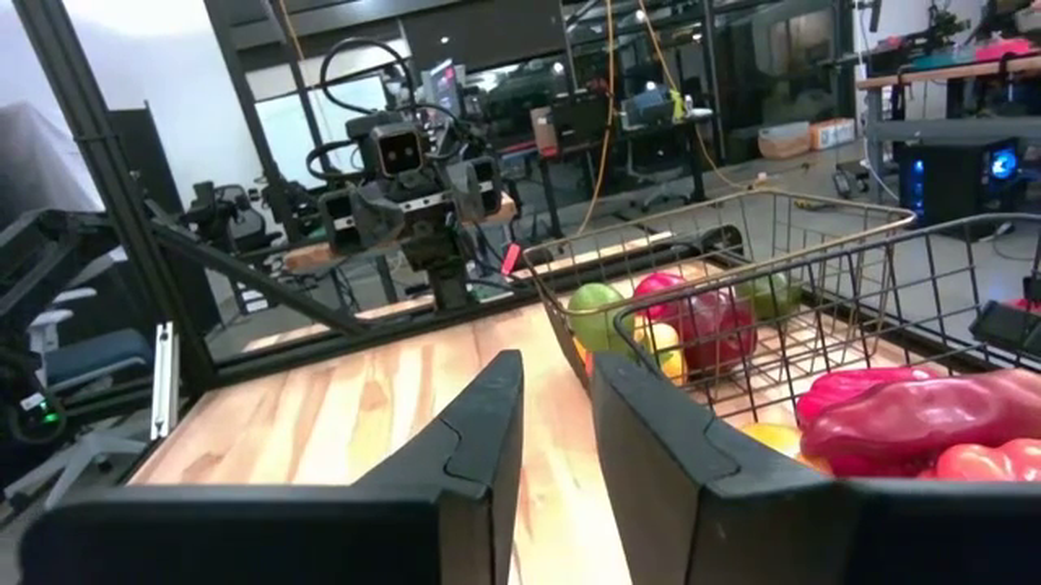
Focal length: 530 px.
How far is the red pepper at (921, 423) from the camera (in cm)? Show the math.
Physical size: about 4.4 cm
Edges: (917, 381), (926, 465)
Apparent size = sqrt((926 - 917)^2 + (465 - 381)^2) = 84 px
Distance = focal length * physical size / apparent size = 530 * 4.4 / 84 = 27.8 cm
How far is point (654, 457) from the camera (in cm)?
7.2
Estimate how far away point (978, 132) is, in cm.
260.5
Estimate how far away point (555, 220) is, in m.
4.235
